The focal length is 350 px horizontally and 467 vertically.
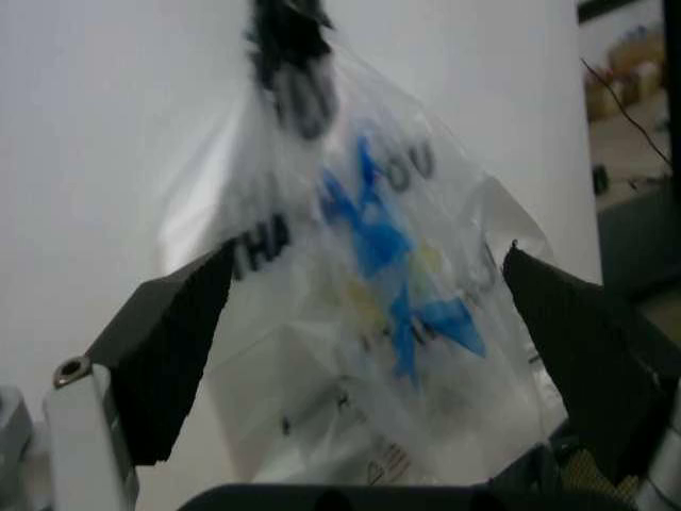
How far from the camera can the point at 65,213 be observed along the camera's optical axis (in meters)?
0.34

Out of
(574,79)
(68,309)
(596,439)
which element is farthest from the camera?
(574,79)

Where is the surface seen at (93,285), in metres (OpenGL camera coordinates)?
(-0.247, -0.022, -0.343)

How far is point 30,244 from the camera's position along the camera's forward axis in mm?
327

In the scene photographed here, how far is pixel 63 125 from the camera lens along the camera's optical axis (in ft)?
1.09

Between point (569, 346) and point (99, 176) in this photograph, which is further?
point (99, 176)

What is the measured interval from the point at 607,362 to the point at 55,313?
42.5 centimetres

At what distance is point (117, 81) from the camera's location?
343 millimetres

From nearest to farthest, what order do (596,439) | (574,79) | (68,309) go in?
(596,439) → (68,309) → (574,79)

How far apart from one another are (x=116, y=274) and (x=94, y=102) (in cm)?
13.0

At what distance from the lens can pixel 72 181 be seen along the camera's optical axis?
1.112ft

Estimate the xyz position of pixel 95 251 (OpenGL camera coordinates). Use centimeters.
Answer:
(-24.5, 0.4, -34.3)

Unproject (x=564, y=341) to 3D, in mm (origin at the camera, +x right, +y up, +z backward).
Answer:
(62, -17, -94)

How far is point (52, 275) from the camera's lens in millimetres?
334

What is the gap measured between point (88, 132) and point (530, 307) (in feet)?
1.32

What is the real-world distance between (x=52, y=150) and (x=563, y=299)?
0.42 metres

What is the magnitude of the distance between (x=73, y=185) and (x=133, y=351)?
348mm

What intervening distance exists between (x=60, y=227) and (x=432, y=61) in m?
0.43

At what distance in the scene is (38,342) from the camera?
33.0 cm

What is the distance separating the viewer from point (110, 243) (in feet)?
1.13

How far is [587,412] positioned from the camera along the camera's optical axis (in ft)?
0.29

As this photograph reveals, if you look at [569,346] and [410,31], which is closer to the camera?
[569,346]

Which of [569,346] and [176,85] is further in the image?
[176,85]
